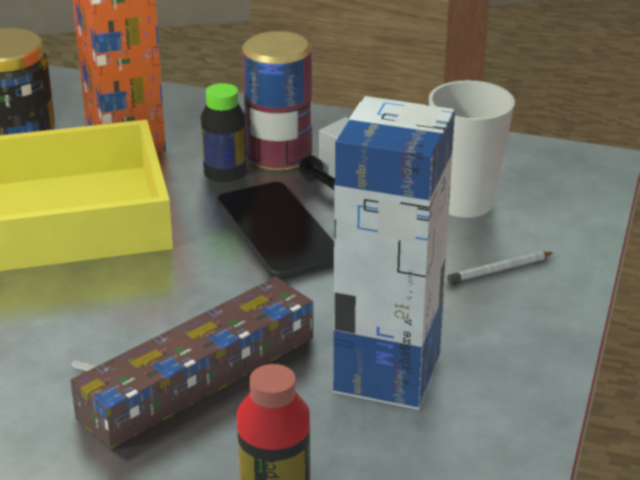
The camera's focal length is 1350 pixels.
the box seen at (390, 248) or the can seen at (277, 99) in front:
the box
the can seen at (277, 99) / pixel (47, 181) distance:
24 centimeters
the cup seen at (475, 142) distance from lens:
120 centimeters
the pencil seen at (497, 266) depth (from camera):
117 centimeters
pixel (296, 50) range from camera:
127 centimeters
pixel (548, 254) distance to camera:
119 centimeters
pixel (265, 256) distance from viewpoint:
118 centimeters
